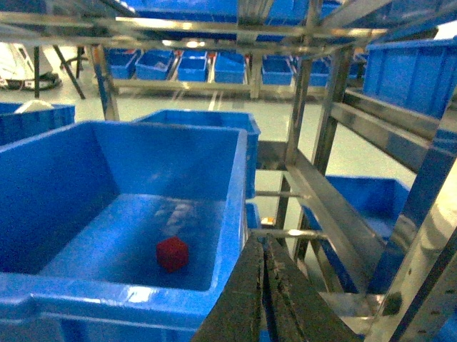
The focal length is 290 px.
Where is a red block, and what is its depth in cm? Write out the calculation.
Location: (172, 251)
Opposite edges: (157, 261), (187, 246)
Apparent size = sqrt((187 - 157)**2 + (261 - 246)**2) = 34 px
True size ~ 5.3 cm
Distance from the camera = focal length * true size / apparent size = 290 * 5.3 / 34 = 45.2 cm
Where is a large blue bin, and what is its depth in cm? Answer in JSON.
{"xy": [102, 233], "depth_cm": 51.8}
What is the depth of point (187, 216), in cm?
58.5
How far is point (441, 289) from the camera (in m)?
0.418
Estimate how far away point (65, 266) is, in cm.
43.6
